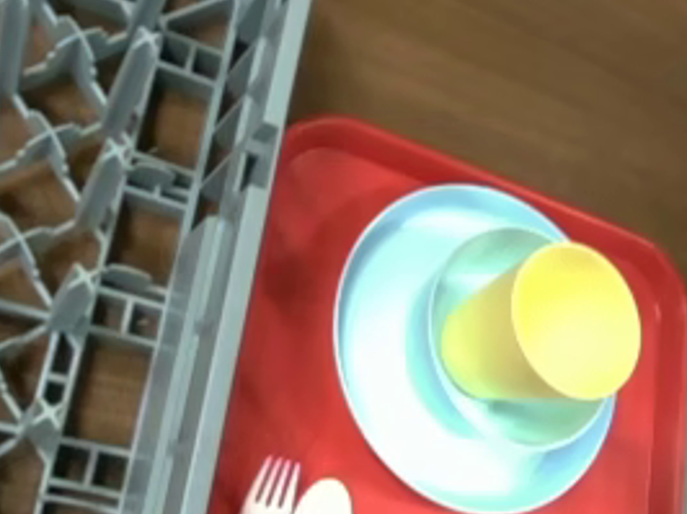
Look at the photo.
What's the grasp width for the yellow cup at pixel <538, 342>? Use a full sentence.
The physical width of the yellow cup at pixel <538, 342> comes out to 94 mm.
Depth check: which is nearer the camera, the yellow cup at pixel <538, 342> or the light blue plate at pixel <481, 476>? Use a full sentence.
Of the yellow cup at pixel <538, 342> and the light blue plate at pixel <481, 476>, nearest the camera position is the yellow cup.
